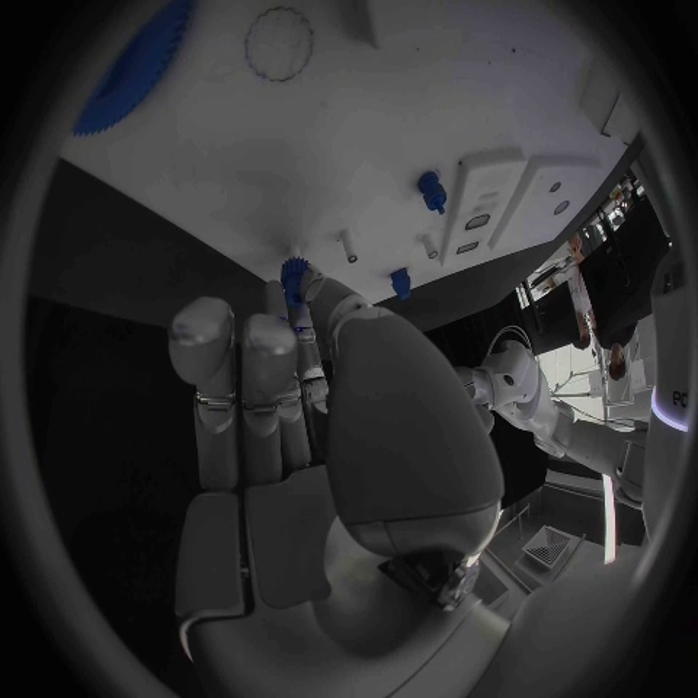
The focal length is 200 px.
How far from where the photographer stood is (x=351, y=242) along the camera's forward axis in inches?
5.03

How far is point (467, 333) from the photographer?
1323 mm

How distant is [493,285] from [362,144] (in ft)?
1.363

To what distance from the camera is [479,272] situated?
261 millimetres

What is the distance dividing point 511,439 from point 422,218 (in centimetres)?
160.3

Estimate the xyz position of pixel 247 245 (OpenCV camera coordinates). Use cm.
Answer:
(-6.3, -5.4, 11.2)

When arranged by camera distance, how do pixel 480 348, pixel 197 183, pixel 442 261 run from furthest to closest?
pixel 480 348
pixel 442 261
pixel 197 183

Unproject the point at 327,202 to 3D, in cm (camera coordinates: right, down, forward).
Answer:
(-1.0, -6.9, 10.3)

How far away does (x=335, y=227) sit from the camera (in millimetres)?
124

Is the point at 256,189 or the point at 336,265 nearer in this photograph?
the point at 256,189

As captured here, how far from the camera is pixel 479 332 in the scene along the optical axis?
4.213 feet

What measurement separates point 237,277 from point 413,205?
141 millimetres

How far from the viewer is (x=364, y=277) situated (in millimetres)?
197

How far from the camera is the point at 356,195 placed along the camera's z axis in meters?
0.103

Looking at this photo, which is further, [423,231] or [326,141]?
[423,231]

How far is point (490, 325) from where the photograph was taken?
124.7 centimetres

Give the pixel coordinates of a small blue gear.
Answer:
(297,277)

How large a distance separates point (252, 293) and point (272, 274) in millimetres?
35
